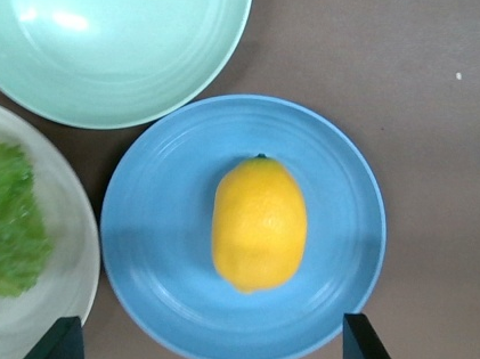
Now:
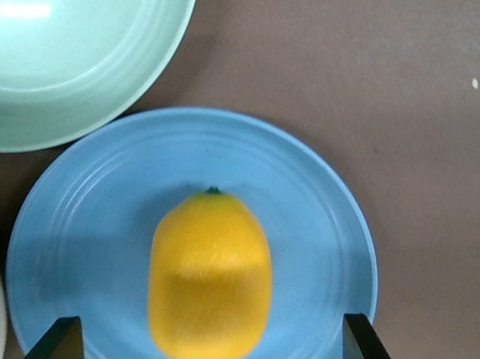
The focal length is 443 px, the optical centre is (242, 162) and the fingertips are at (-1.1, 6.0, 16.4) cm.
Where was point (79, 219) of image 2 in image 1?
[154, 182]
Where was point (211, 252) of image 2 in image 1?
[264, 197]
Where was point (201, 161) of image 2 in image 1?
[249, 137]
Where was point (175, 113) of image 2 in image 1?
[232, 98]
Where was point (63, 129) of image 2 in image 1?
[145, 112]
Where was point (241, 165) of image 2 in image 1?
[279, 141]
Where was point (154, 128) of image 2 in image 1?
[214, 111]
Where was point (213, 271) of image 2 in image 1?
[265, 213]
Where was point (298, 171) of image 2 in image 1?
[324, 143]
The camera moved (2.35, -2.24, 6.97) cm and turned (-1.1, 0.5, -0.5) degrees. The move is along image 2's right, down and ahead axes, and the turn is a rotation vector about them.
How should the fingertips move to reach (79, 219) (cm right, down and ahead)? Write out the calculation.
Same point in image 1: (154, 182)
Lens distortion: small
Without the rotation = (154, 182) rotated by (1.1, -0.5, 0.5) degrees = (150, 173)
Shift in x = 150 - 79 = 71 px
Pixels from centre = 150 - 242 = -92 px
Depth = (focal length × move right - pixels from centre × move ahead) / shift = (443 × 2.35 - (-92) × 6.97) / 71 = (1041.05 - (-641.24)) / 71 = 1682.29 / 71 = 23.7 cm
Right of the camera = (x - centre x) × depth / focal length = (79 - 242) × 23.7 / 443 = -8.7 cm
Down from the camera = (y - centre y) × depth / focal length = (219 - 162) × 23.7 / 443 = 3.0 cm
Offset = (right, down, depth) - fingertips = (-8.7, 3.0, 23.7) - (-1.1, 6.0, 16.4) = (-7.6, -3.0, 7.3) cm
Would closing now pinch that exact spot? no
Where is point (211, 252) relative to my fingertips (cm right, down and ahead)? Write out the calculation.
Same point in image 1: (264, 197)
Lens distortion: small
Without the rotation = (264, 197) rotated by (1.1, -0.5, 0.5) degrees = (260, 189)
Shift in y = 189 - 252 = -63 px
Pixels from centre = 189 - 162 = 27 px
Depth = (focal length × move down - pixels from centre × move ahead) / shift = (443 × (-2.24) - 27 × 6.97) / (-63) = (-992.32 - 188.19) / (-63) = -1180.51 / (-63) = 18.7 cm
Right of the camera = (x - centre x) × depth / focal length = (211 - 242) × 18.7 / 443 = -1.3 cm
Down from the camera = (y - centre y) × depth / focal length = (252 - 162) × 18.7 / 443 = 3.8 cm
Offset = (right, down, depth) - fingertips = (-1.3, 3.8, 18.7) - (-1.1, 6.0, 16.4) = (-0.2, -2.2, 2.3) cm
Would closing now pinch that exact spot? no
